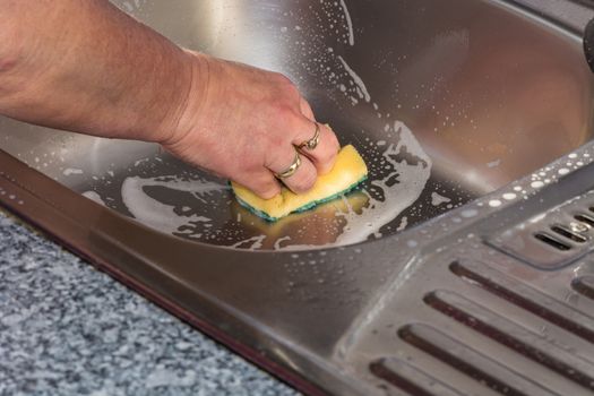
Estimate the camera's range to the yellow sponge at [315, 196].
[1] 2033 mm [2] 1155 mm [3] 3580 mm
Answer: [2] 1155 mm
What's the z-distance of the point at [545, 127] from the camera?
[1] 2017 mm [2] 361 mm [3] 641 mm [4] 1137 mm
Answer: [4] 1137 mm
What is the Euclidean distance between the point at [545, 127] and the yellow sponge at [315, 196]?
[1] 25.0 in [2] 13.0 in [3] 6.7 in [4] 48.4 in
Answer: [3] 6.7 in
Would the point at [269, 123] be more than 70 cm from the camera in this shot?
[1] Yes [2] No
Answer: [1] Yes
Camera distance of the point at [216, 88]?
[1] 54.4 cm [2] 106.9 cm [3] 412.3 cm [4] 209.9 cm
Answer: [2] 106.9 cm
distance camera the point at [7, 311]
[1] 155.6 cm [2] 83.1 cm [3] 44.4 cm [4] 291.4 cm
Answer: [2] 83.1 cm
